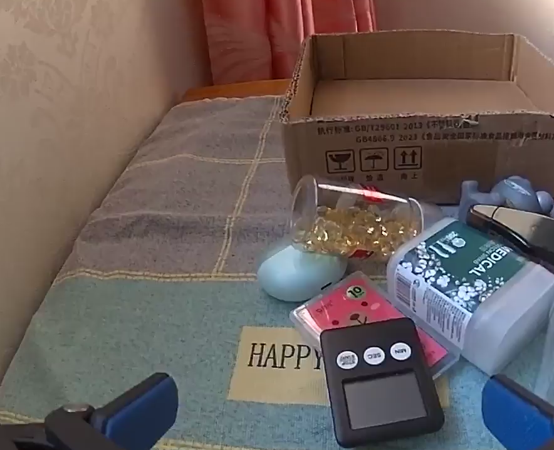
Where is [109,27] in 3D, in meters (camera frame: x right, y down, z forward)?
(-0.181, -0.210, 0.441)

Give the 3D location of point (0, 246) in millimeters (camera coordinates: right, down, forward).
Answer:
(-208, 11, 306)

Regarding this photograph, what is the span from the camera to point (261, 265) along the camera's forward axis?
0.294m

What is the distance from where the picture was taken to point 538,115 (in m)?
0.284

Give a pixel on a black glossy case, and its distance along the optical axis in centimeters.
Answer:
[531,237], 24.1 centimeters

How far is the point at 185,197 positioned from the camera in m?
0.391

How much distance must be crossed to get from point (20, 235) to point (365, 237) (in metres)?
0.260

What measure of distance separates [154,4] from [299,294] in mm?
447

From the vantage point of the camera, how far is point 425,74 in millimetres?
515

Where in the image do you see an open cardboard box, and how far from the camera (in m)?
(445,147), 0.311 m

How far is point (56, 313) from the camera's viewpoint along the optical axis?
312 mm

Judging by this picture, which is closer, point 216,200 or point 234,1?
point 216,200

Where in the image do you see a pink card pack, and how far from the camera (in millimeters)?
(336, 310), 266 millimeters

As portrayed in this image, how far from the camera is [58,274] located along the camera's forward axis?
1.150 ft

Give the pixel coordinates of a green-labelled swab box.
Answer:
(468,281)

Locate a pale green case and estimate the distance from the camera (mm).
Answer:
(295, 273), 281 mm

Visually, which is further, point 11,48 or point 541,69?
point 541,69

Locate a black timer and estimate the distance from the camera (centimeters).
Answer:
[380,381], 21.4 centimeters

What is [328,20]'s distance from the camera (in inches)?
31.39

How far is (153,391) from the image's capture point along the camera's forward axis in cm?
11.6

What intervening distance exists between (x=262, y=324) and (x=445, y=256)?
4.60 inches

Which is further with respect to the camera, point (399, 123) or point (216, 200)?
point (216, 200)

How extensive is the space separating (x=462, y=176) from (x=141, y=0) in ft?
1.381
